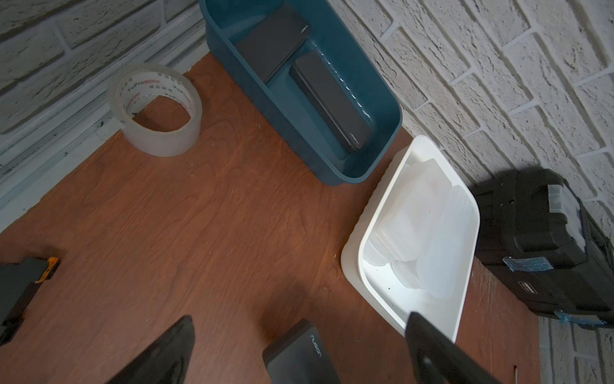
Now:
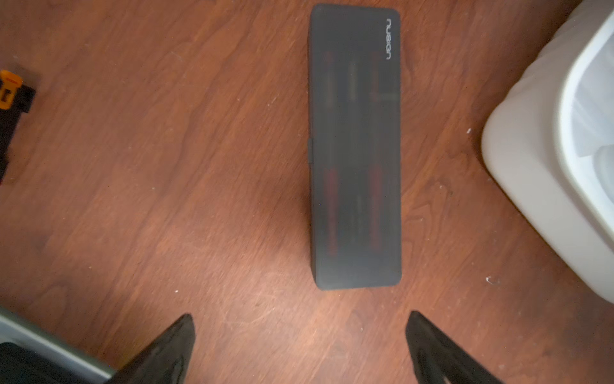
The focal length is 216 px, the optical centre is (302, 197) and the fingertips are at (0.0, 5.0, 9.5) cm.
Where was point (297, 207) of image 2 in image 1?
[246, 315]
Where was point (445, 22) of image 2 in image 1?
[318, 203]
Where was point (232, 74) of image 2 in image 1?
[207, 238]
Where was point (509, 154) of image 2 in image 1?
[349, 272]
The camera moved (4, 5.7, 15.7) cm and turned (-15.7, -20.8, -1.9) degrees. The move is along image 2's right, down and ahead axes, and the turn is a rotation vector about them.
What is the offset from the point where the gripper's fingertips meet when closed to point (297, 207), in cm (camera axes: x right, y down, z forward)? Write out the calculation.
Same point in image 1: (246, 315)
Lens distortion: small, but non-square pixels can throw off triangulation
Estimated depth ≈ 18.8 cm
Right of the camera = (x − centre x) × depth / focal length = (297 − 302) × 18.8 / 216 = -0.4 cm
Down from the camera = (y − centre y) × depth / focal length = (207 − 197) × 18.8 / 216 = 0.9 cm
Offset = (right, down, depth) − fingertips = (-0.4, 0.9, 18.8) − (0.0, 5.0, 9.5) = (-0.4, -4.1, 9.3) cm
Between the fingers? no
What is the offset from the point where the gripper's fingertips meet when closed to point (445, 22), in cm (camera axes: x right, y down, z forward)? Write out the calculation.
Same point in image 1: (318, 203)
Lens distortion: small, but non-square pixels can throw off triangulation
Estimated depth ≈ 19.9 cm
Right of the camera ≈ 13.3 cm
Down from the camera ≈ -15.2 cm
Offset = (right, down, depth) − fingertips = (13.3, -15.2, 19.9) − (0.0, 5.0, 9.5) = (13.3, -20.2, 10.4) cm
Between the fingers? no
